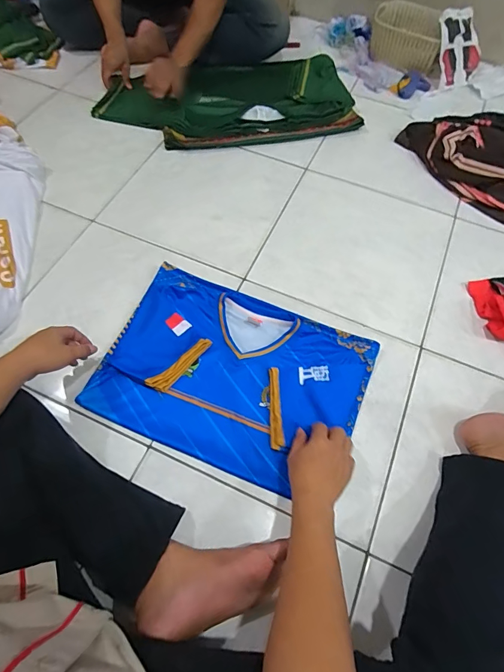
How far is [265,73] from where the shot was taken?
1234 mm

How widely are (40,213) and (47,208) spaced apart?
0.024 meters

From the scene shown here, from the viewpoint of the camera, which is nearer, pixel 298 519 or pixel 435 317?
pixel 298 519

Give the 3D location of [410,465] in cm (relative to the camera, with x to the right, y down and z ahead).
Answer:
(27.6, 22.5, 65.8)

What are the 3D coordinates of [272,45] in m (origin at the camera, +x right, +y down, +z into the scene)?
(0.066, -0.926, 1.203)

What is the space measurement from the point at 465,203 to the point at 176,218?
2.445 ft

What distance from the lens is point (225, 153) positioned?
105.0 cm

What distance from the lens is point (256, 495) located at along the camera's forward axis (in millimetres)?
630

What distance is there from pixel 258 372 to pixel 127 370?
0.809 ft

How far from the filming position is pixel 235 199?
936 millimetres

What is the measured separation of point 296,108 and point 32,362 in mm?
1015

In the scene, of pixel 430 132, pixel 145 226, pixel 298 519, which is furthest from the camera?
pixel 430 132

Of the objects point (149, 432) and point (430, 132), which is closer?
point (149, 432)

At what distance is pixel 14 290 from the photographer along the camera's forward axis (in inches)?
31.05

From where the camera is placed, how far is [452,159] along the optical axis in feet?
3.326

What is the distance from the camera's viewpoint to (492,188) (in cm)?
97.0

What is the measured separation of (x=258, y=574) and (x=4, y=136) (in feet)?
3.825

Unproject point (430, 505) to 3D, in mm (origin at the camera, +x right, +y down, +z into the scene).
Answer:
(293, 278, 621)

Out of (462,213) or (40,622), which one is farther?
(462,213)

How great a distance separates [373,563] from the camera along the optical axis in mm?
603

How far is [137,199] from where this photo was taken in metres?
0.945

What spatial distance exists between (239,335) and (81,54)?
3.916ft

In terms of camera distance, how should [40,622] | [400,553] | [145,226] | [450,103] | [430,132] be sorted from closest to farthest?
1. [40,622]
2. [400,553]
3. [145,226]
4. [430,132]
5. [450,103]
